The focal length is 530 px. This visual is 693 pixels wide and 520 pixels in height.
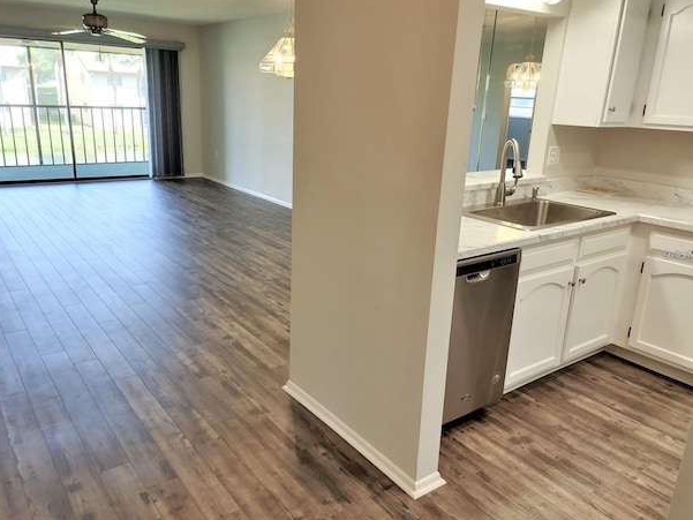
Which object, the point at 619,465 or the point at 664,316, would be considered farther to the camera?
the point at 664,316

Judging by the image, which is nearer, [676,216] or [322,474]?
[322,474]

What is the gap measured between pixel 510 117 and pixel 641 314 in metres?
1.50

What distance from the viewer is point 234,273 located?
4.35 metres

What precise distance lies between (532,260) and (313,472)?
1.35 metres

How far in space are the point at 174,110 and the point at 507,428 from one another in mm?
7612

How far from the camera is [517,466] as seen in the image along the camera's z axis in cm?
218

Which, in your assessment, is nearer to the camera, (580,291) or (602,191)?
(580,291)

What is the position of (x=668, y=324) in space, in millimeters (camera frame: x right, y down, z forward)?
(1735, 348, 2867)

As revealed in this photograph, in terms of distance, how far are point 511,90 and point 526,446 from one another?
2.32 metres

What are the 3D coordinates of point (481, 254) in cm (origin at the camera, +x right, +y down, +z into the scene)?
(55, -2, 216)

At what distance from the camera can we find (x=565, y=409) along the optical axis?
2.61 m

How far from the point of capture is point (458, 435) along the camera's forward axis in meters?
2.38

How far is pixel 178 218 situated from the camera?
6.07 meters

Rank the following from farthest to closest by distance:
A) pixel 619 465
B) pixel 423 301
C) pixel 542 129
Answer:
pixel 542 129
pixel 619 465
pixel 423 301

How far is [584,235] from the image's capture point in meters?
2.68

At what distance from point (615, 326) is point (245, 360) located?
2.15 m

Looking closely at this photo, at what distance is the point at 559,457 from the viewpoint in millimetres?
2248

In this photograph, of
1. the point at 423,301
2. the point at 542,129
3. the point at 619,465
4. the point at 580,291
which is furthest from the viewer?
the point at 542,129

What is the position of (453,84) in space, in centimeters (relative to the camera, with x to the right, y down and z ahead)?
(32, -53, 158)

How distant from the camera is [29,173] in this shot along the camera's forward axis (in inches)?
325

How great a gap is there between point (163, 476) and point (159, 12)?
21.4ft

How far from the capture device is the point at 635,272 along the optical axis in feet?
9.75
